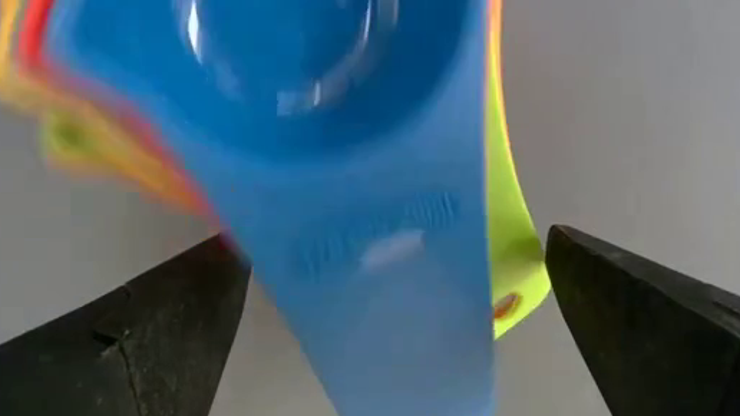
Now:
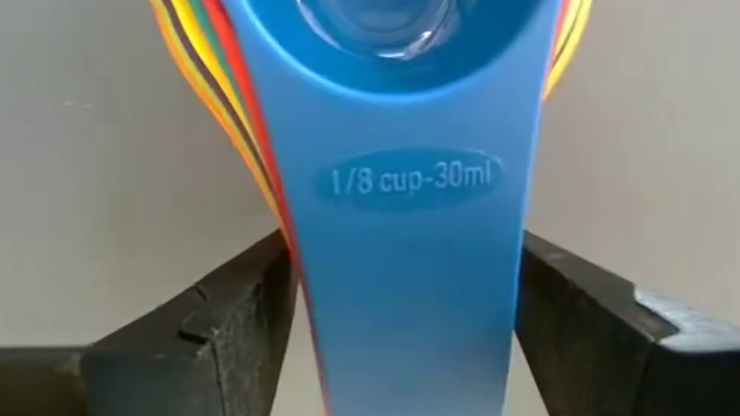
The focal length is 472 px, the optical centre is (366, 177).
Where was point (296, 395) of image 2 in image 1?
hidden
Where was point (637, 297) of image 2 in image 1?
on the gripper
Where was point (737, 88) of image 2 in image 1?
[646, 97]
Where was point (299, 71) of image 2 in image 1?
moved
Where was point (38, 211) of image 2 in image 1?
out of view
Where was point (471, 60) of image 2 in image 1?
moved
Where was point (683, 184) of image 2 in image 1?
[576, 175]
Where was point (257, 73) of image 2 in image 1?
moved
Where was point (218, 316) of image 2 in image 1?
on the gripper
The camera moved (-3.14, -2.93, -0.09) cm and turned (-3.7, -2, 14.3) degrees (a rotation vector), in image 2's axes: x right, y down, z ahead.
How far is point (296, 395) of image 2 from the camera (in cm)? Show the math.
Same point in image 1: hidden, so can't triangulate
Estimated depth ≈ 14.7 cm
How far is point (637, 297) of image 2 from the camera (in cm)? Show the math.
Same point in image 1: it moves with the camera, so can't triangulate
Estimated depth ≈ 7.0 cm
